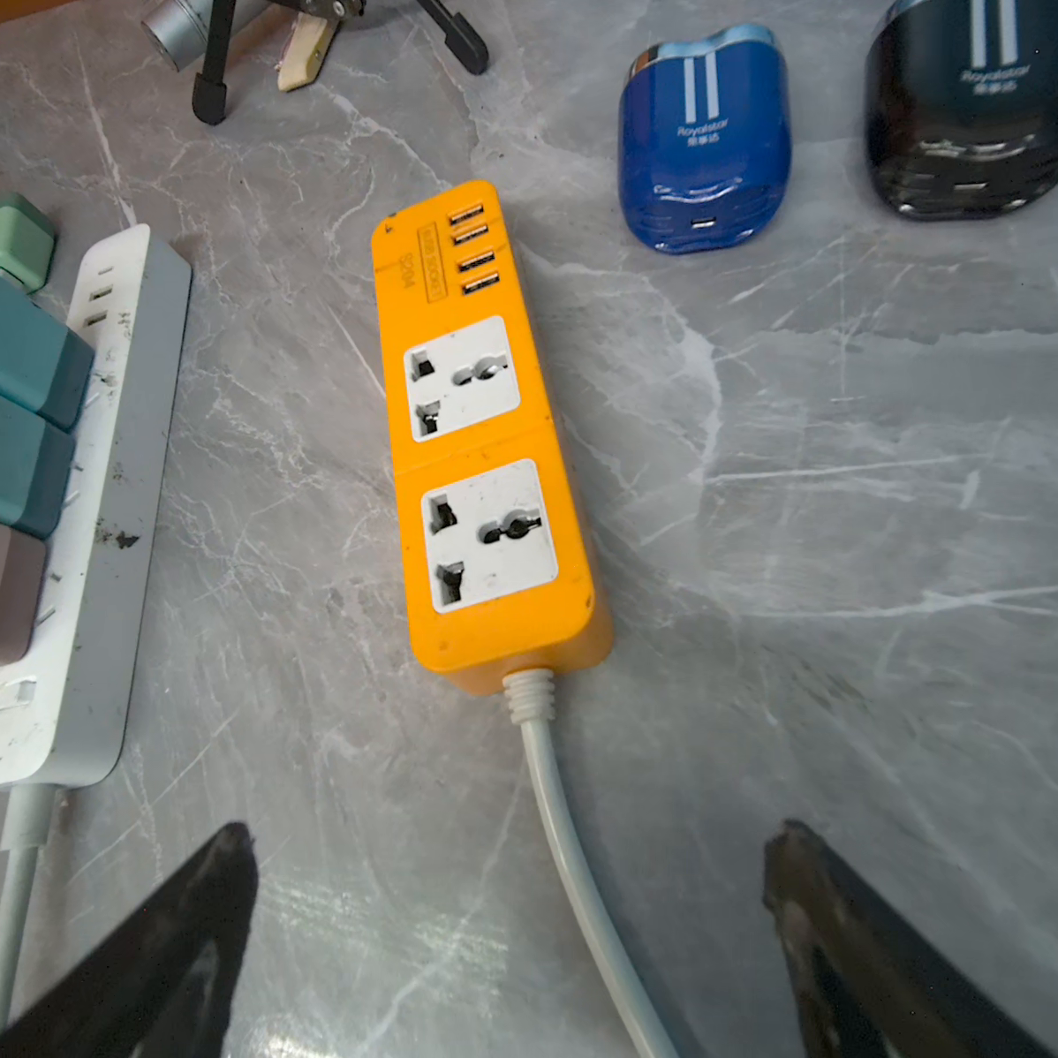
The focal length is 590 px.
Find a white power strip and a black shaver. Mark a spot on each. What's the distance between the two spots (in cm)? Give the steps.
White power strip: pixel (45, 714), depth ≈ 18.4 cm
Black shaver: pixel (981, 77), depth ≈ 16.5 cm
Difference in the image plane ≈ 32.5 cm
Depth difference = 18.4 − 16.5 = 1.9 cm
Straight-line distance = √(difference in the image plane² + depth difference²) = √(32.5² + 1.9²) = 32.6 cm
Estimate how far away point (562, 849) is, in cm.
14.5
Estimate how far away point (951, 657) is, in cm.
14.3
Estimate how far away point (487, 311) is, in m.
0.186
